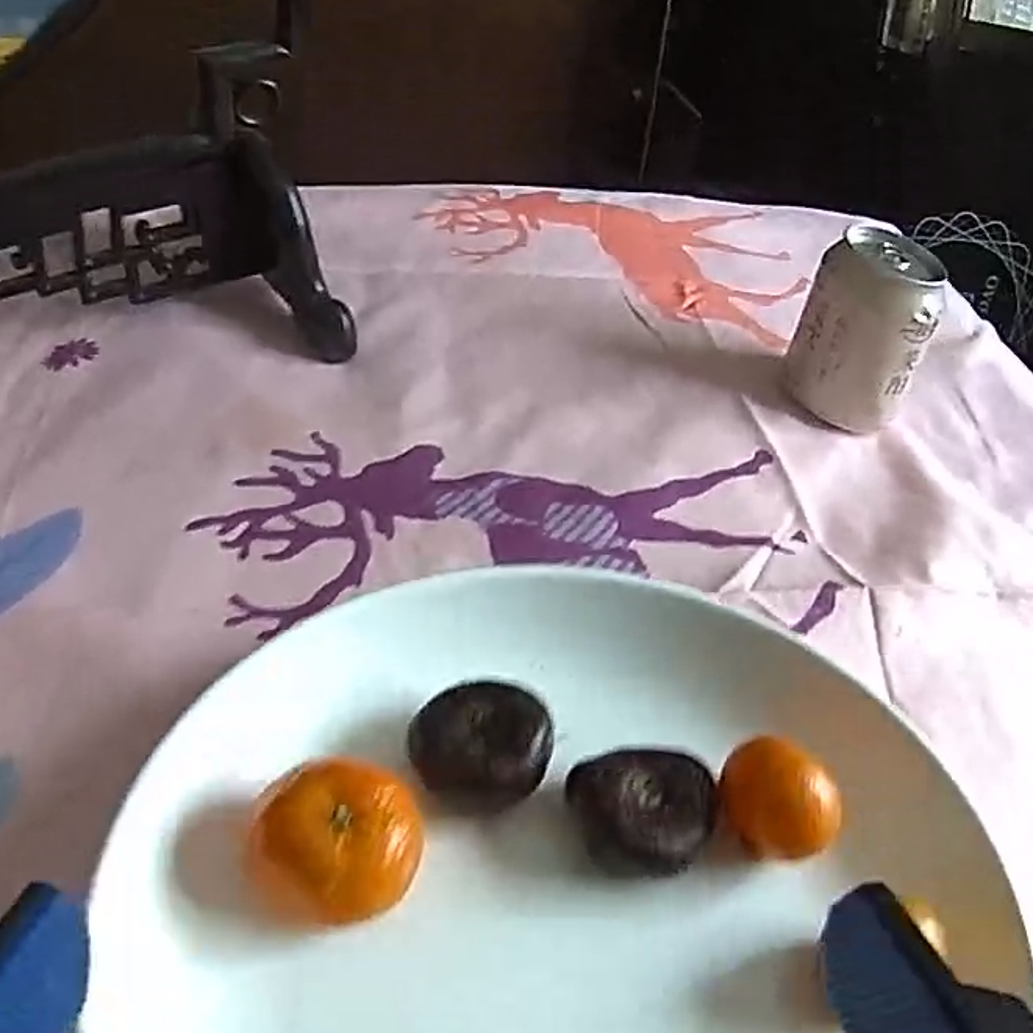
### If the hand sits mid-frame, which side of it, right or left, has more room to spare because of the tangerine at (335,839)?
Right

### To drag the dark fruit at (647,811) away from the tangerine at (335,839), should I pull it rightward in the picture?
Yes

